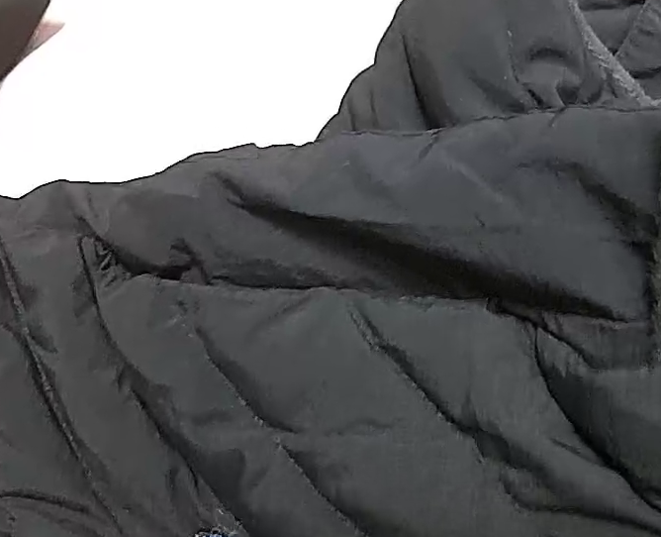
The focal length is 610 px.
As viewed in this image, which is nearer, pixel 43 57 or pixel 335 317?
pixel 335 317

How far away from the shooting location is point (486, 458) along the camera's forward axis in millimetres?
105

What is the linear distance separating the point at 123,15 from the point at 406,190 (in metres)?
0.195

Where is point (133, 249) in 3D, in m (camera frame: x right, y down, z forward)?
(-0.050, -0.006, 0.148)

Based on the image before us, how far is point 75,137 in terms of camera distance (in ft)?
0.693

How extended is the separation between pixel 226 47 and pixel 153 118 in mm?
36

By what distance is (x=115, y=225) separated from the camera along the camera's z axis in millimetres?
151

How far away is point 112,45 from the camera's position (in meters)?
0.231

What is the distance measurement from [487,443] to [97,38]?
229 millimetres

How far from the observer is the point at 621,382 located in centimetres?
9.2

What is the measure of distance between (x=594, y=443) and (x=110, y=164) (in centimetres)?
17.8

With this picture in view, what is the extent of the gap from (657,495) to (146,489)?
0.107m

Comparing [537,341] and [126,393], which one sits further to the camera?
[126,393]

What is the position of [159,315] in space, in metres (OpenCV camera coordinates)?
(-0.041, 0.010, 0.139)

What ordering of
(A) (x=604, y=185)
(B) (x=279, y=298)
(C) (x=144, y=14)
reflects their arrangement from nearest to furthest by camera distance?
(A) (x=604, y=185) < (B) (x=279, y=298) < (C) (x=144, y=14)

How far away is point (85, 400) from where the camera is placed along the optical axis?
13.9cm

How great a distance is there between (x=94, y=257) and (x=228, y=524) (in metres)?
0.079

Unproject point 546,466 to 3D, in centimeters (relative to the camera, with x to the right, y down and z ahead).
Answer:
(3.7, 3.4, 9.7)

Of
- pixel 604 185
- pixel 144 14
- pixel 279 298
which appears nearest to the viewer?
pixel 604 185

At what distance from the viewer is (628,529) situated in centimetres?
9.1

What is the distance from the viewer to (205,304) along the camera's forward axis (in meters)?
0.135

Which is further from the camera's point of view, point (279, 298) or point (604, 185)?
point (279, 298)

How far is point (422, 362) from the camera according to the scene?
112mm
